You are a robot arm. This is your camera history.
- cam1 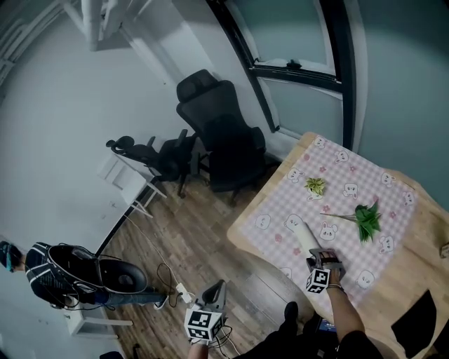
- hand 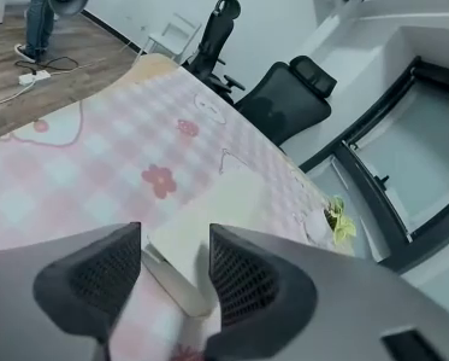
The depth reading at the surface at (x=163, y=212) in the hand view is 156 mm.
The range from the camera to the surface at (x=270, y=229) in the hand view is 266 mm.
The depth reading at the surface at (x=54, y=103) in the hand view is 792 mm.
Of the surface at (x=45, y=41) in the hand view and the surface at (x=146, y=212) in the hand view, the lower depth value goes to the surface at (x=146, y=212) in the hand view.
